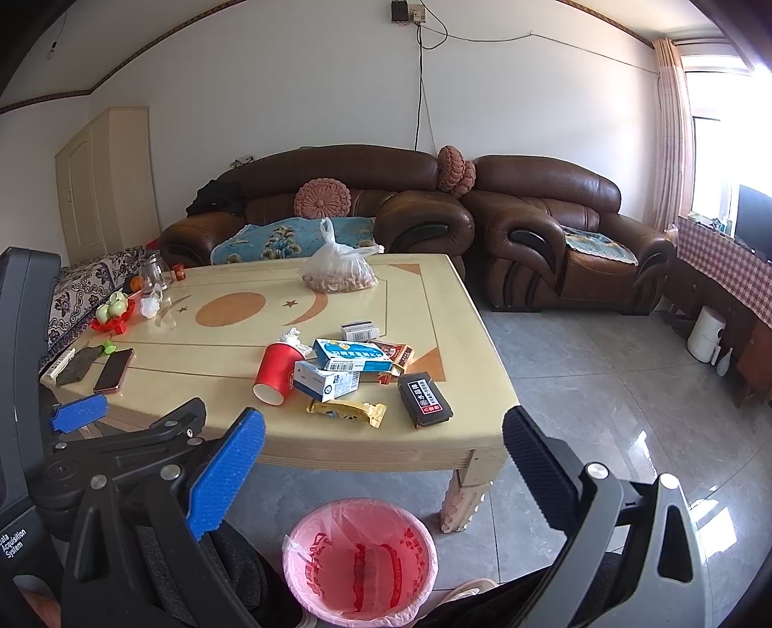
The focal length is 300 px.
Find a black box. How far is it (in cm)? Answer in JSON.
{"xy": [424, 402], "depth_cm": 40.7}
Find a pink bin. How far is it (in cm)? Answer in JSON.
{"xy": [360, 561], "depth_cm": 55.6}
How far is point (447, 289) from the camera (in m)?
0.791
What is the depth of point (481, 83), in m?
1.588
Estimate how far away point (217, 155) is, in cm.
192.9
